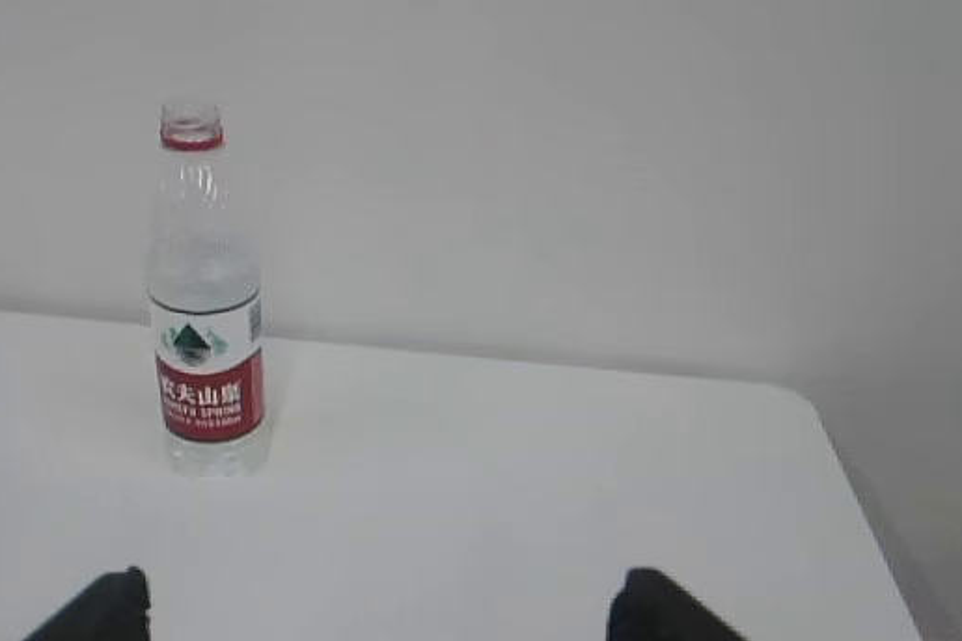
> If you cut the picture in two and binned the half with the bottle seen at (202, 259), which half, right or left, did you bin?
left
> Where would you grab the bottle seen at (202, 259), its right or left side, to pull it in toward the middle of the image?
right
